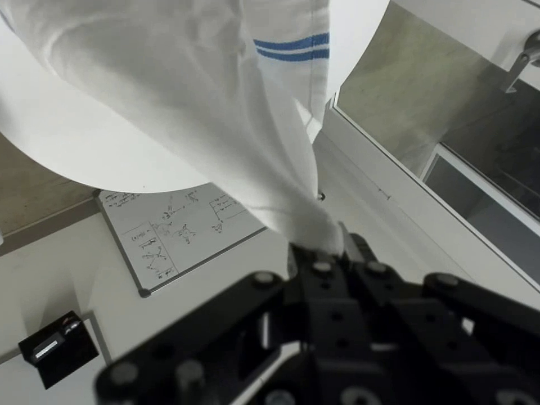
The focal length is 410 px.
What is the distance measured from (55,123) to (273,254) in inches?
41.77

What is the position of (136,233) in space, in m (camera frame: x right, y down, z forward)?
(-0.559, 0.129, 1.702)

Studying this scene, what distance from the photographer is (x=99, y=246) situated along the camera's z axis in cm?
168.4

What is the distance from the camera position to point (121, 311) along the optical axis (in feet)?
4.991

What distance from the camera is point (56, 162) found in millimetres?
782

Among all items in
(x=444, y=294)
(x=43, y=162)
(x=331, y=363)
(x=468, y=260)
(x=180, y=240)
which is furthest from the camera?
(x=180, y=240)

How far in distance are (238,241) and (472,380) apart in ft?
5.281

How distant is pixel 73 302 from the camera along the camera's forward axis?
1.542m

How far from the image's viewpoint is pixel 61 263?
1.636m

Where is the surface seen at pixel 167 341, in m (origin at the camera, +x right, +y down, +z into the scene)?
(-0.023, 0.032, 0.092)

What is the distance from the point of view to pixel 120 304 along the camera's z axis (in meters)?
1.538

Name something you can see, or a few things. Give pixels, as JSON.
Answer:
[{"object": "white cloth", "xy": [202, 113]}]

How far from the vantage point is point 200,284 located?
1576 millimetres

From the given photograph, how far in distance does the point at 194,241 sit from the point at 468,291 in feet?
5.262

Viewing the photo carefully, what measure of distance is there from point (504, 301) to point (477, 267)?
1.515 m

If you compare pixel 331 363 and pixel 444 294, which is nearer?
pixel 331 363

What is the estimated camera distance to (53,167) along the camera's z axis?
0.785 meters

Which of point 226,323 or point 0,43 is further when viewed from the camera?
point 0,43
